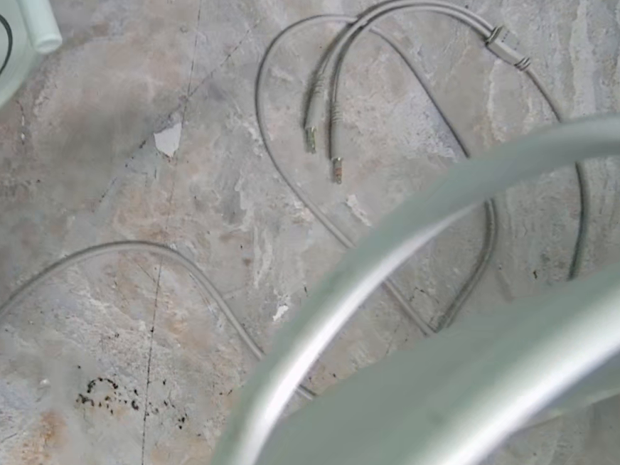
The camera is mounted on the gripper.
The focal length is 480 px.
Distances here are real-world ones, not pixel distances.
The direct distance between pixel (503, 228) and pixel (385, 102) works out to 11cm.
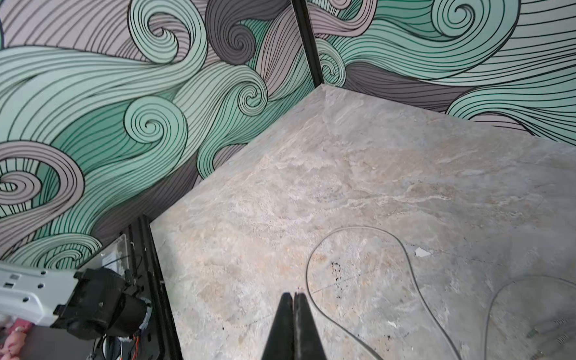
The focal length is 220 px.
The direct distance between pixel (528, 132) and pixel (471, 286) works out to 34cm.
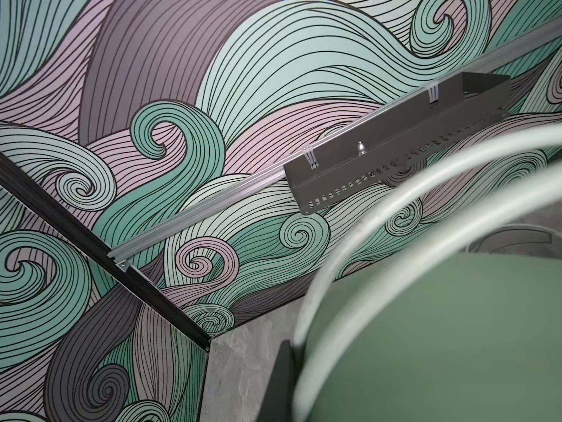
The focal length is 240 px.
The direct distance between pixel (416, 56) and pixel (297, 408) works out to 60cm.
